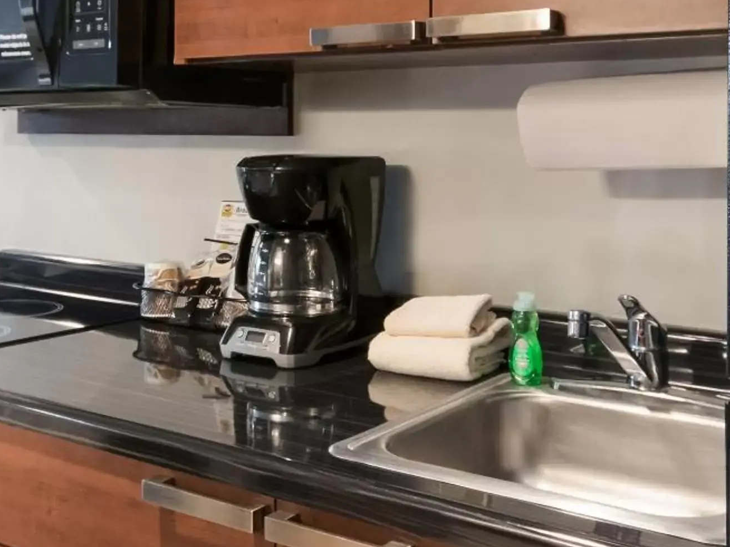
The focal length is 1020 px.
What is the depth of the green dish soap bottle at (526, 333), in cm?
152.1
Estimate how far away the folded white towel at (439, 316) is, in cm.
156.7
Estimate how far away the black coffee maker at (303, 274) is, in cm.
171.0
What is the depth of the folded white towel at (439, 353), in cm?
153.2
